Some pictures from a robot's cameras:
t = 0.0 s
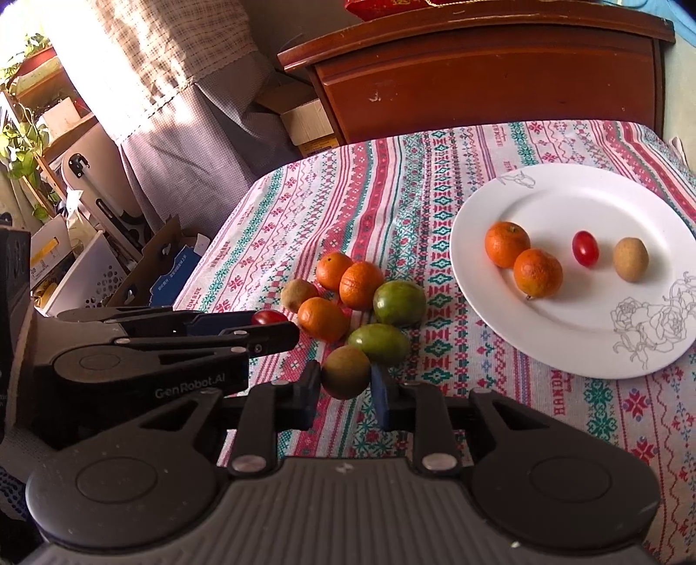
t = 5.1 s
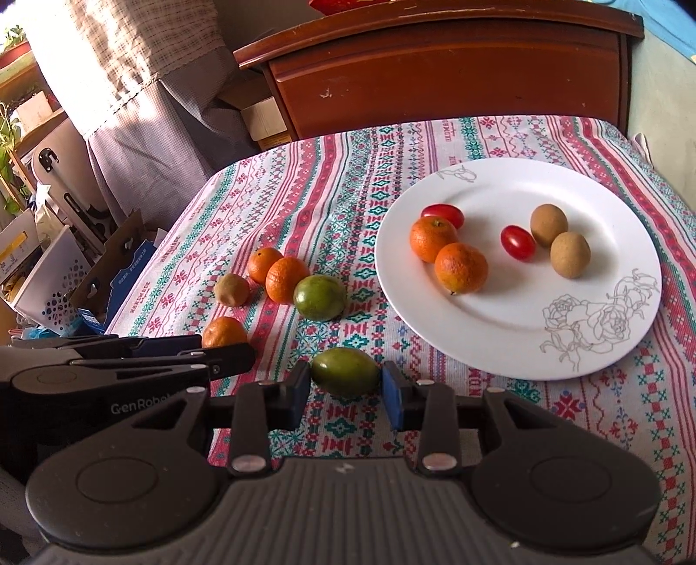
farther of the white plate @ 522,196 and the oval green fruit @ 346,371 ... the white plate
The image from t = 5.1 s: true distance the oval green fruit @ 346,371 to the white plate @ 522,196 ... 19.9 cm
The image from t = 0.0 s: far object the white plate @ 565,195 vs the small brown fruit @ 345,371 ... the white plate
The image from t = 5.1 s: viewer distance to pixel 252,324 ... 22.6 cm
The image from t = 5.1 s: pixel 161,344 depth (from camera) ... 18.3 cm
